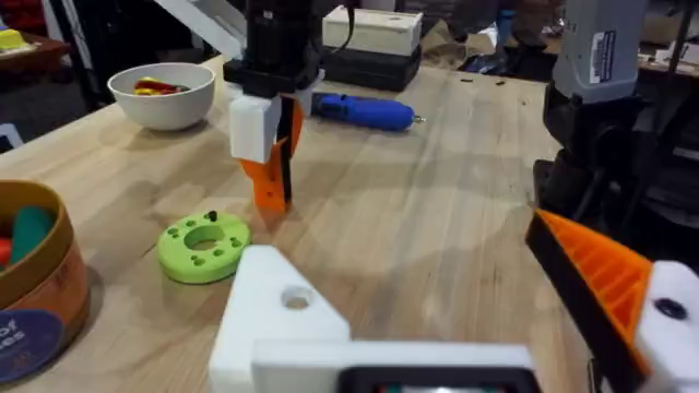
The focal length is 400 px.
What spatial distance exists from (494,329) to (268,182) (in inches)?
10.62

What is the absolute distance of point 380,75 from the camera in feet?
2.561

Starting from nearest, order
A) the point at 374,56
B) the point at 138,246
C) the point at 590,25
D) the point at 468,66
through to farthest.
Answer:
the point at 590,25 < the point at 138,246 < the point at 374,56 < the point at 468,66

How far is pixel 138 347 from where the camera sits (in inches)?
12.36

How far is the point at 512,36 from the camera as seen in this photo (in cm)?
173.5

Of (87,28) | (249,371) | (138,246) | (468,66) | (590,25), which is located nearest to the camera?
(249,371)

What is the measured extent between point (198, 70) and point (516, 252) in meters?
0.556

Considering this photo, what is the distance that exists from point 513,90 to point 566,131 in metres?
0.464

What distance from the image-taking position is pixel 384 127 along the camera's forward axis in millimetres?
637

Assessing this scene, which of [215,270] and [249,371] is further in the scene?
[215,270]

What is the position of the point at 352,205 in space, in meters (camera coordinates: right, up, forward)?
(0.007, -0.006, 0.477)

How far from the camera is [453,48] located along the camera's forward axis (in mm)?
1514

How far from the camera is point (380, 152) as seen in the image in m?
0.589

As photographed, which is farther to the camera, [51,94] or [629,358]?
[51,94]

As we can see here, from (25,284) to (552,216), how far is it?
1.042 feet

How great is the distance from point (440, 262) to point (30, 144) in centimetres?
59.4

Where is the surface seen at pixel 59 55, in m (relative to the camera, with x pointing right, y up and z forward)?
(-0.974, 0.494, 1.349)

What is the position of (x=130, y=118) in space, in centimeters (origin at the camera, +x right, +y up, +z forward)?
(-32.0, 12.2, 58.9)

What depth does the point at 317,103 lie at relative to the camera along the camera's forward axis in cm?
66.2

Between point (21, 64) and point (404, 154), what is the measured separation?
1365mm

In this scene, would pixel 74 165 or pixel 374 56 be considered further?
pixel 374 56

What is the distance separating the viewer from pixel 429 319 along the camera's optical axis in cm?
34.8

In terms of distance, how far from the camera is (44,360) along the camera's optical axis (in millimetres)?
294
